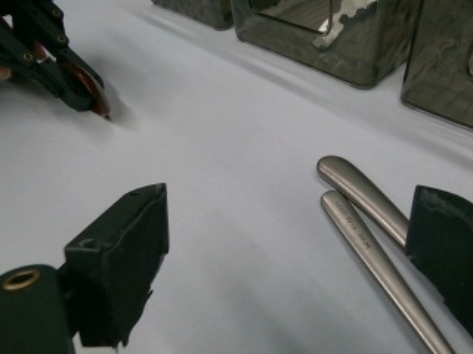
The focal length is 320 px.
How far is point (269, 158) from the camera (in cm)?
19.3
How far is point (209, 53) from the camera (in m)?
0.294
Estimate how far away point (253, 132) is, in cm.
21.2
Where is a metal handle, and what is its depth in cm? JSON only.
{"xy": [339, 173], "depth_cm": 17.1}
